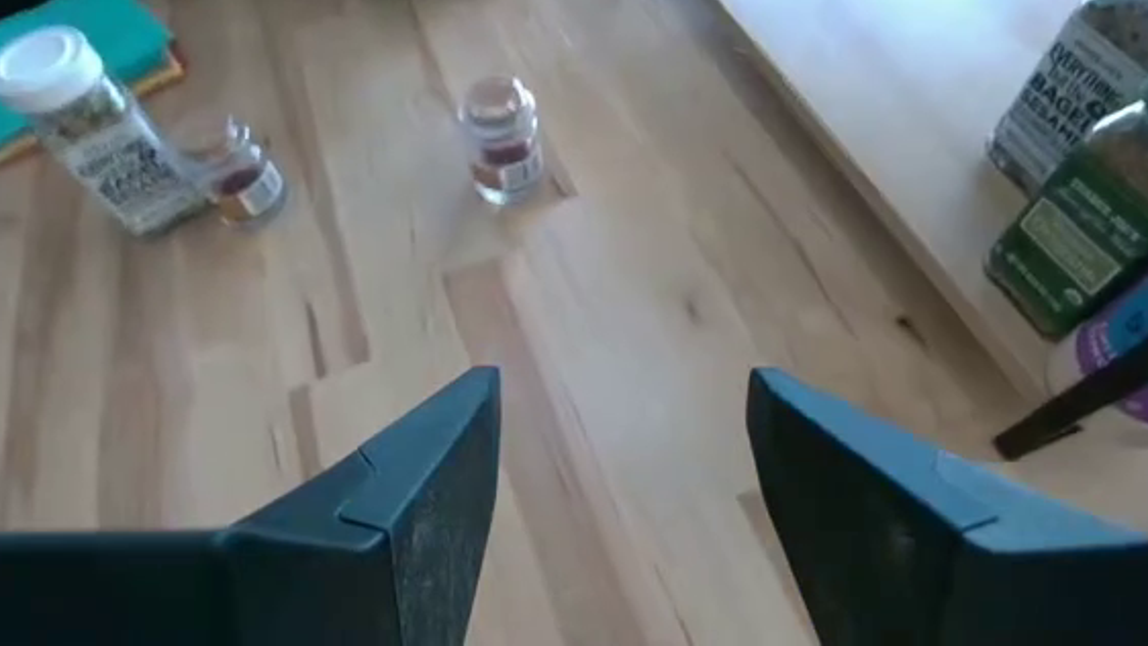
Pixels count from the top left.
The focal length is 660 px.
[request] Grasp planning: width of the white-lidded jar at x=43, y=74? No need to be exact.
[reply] 2in
